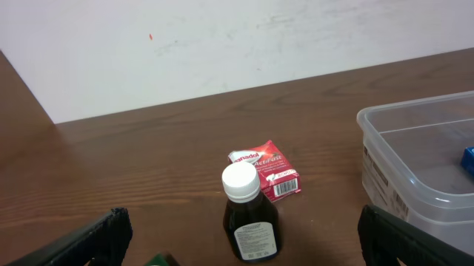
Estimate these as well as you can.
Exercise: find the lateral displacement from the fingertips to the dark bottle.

Right 0.4 in

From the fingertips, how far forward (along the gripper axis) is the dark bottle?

3.3 in

